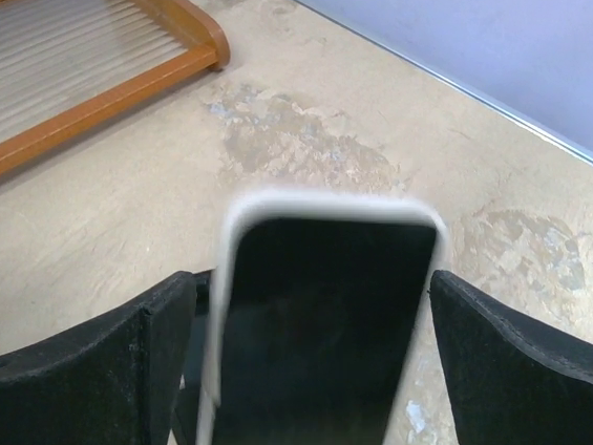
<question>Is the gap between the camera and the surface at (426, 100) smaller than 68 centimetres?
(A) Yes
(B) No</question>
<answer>A</answer>
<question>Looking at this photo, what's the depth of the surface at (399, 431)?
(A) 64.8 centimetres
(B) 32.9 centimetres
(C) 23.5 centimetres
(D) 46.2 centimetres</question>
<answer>C</answer>
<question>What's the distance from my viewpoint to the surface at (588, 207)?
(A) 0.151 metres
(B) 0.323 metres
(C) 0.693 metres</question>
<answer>B</answer>
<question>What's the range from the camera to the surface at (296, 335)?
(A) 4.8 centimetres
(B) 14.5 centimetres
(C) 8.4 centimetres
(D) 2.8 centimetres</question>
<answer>B</answer>
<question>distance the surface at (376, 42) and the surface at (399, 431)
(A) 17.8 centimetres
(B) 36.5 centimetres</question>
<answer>B</answer>
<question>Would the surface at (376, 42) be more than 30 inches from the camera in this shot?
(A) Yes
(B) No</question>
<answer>B</answer>
